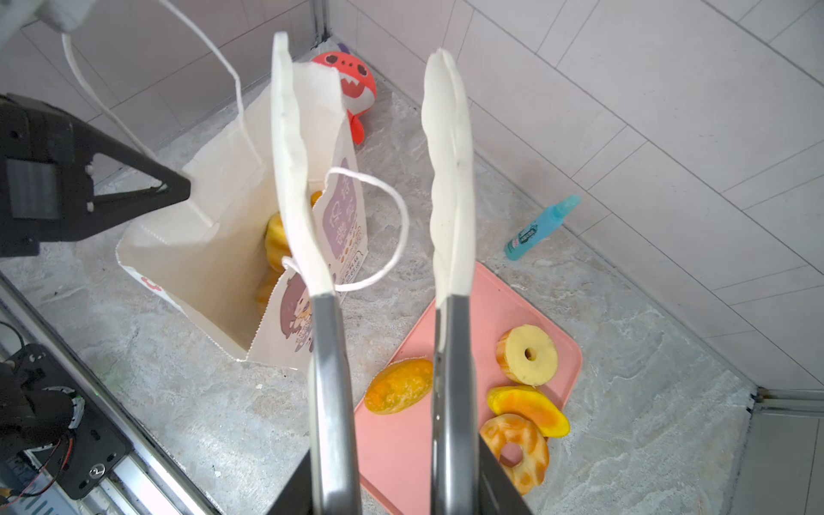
From the camera's view, which way would the round orange-yellow bun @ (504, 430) have to be slid to move it away from the gripper, right or left?
right
From which side should air be blown at the blue bottle @ (550, 219) to move it away from the photo's middle, left or right?
left
